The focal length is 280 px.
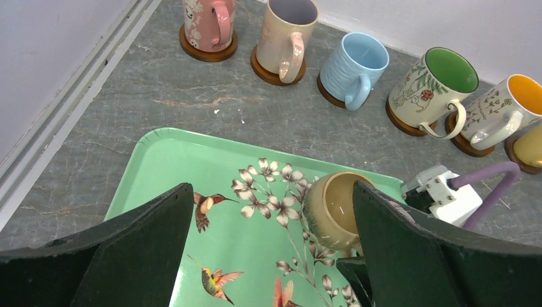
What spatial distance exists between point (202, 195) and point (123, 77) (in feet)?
0.81

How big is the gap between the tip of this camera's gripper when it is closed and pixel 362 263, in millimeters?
198

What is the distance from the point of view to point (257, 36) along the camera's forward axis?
56.6 centimetres

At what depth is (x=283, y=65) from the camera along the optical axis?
0.47m

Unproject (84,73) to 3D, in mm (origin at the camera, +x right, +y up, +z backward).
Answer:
(-334, 141, -479)

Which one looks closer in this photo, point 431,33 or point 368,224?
point 368,224

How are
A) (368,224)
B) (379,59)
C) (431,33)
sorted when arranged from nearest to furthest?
(368,224) → (379,59) → (431,33)

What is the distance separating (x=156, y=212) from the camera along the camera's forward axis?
0.335 feet

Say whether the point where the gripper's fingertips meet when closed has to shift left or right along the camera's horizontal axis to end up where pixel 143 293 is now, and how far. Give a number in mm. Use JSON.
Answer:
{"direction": "left", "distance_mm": 42}

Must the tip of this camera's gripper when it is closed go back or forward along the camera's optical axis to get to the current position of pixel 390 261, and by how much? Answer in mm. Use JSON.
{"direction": "back", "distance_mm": 48}

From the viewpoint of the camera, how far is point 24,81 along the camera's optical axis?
0.39 meters

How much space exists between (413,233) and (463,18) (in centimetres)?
70.1

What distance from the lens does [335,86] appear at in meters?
0.50

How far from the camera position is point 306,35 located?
441 mm

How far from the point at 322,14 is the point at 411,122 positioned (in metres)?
0.33

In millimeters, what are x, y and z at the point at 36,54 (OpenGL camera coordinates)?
(-345, 145, -395)

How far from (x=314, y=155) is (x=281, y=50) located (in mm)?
183

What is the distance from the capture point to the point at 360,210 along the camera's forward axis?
0.444 feet

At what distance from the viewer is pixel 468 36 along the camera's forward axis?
621mm

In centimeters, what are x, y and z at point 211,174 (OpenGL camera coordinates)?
(-9.5, -3.0, -40.9)

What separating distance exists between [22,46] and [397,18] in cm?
68.7

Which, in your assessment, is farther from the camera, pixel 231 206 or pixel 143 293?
pixel 231 206

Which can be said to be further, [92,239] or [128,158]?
[128,158]

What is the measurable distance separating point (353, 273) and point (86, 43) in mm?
575

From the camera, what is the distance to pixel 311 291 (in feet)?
1.20

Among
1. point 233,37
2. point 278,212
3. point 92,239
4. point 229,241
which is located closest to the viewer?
point 92,239

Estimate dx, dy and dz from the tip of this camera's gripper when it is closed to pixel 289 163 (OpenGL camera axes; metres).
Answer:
(0.024, 0.004, -0.297)
